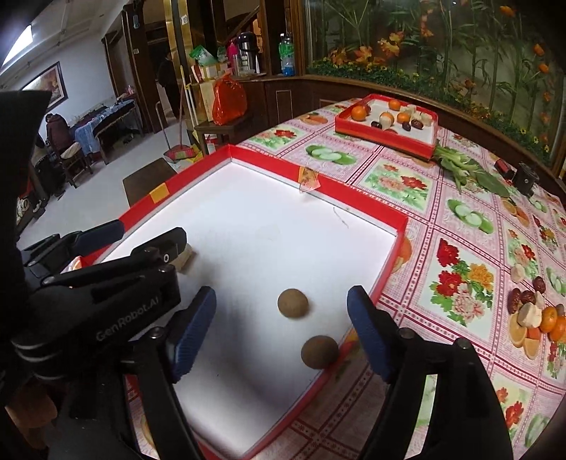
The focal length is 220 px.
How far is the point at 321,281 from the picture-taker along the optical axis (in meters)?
0.15

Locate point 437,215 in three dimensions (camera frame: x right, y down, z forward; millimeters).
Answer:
(173, -19, 194)

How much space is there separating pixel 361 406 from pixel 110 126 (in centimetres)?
333.9

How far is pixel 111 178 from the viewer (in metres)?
1.79

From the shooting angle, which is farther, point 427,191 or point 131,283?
point 427,191

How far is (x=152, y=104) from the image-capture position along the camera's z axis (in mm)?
2249

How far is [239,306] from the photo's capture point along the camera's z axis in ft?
0.47

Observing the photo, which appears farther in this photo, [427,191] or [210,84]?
[210,84]

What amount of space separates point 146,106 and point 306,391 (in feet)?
10.91

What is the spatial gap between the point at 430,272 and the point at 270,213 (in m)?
0.16

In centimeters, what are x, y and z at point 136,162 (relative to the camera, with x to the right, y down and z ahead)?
(-159.4, -78.7, 193.4)

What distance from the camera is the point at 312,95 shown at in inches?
40.87

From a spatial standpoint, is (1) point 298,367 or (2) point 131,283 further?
(1) point 298,367

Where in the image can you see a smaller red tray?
[382,136]

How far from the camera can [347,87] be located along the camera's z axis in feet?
2.93

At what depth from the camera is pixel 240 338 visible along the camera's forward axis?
0.13m

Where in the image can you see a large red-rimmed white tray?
[400,226]

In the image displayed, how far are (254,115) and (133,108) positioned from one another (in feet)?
7.71

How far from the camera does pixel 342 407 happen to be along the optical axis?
0.10m
